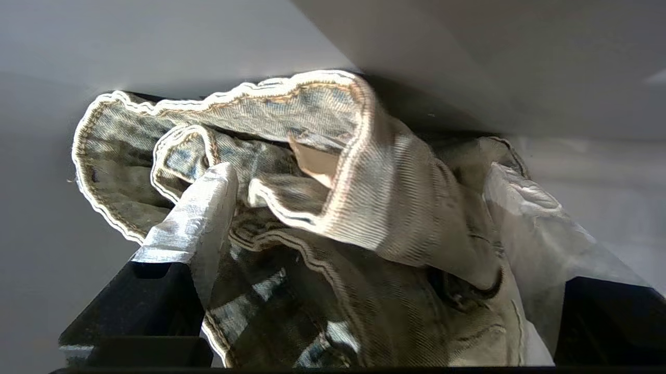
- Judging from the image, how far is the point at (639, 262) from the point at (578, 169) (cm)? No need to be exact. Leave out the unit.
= 7
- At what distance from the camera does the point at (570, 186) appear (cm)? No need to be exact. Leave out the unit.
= 21
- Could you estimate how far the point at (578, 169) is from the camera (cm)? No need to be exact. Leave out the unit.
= 21
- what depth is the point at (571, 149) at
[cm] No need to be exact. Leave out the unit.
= 20
